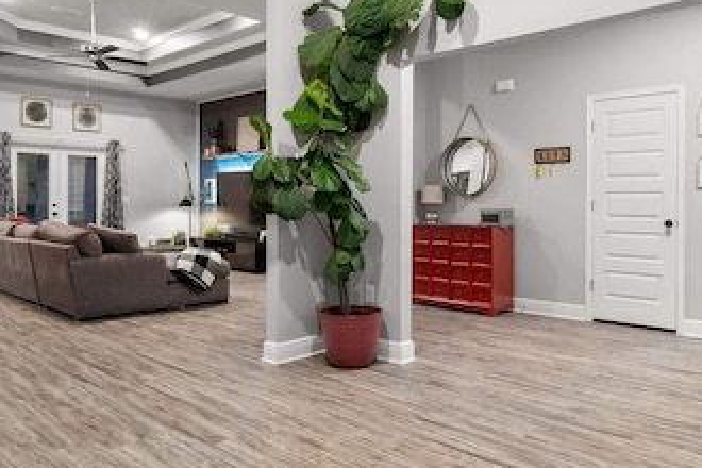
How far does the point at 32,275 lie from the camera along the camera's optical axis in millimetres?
5988

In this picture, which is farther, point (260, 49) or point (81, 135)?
point (81, 135)

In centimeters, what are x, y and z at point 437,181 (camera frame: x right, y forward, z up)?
(92, 676, 57)

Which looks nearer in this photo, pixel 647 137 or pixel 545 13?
pixel 545 13

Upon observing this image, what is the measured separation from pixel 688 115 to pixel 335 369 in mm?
3507

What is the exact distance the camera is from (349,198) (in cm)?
396

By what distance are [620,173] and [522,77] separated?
1.35 m

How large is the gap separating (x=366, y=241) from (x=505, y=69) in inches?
119

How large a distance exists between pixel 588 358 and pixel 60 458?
3309 millimetres

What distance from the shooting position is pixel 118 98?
9985 millimetres

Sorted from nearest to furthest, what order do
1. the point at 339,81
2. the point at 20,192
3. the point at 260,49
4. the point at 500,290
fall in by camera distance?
1. the point at 339,81
2. the point at 500,290
3. the point at 260,49
4. the point at 20,192

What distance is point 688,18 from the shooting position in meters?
5.00

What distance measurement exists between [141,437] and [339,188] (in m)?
1.78

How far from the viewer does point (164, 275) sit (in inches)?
231

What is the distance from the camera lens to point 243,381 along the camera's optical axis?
3.69 m

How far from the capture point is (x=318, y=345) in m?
4.34

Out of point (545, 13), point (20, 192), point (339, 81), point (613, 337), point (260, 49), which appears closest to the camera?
point (545, 13)

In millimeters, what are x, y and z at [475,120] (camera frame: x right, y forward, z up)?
(1293, 6541, 1195)

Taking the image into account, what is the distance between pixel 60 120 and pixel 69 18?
235 cm

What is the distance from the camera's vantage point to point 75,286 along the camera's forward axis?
532 centimetres

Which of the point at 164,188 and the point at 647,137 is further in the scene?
the point at 164,188

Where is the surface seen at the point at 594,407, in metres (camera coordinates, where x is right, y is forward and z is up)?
(1.25, 3.32, -0.89)

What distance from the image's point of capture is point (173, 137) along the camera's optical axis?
35.2ft
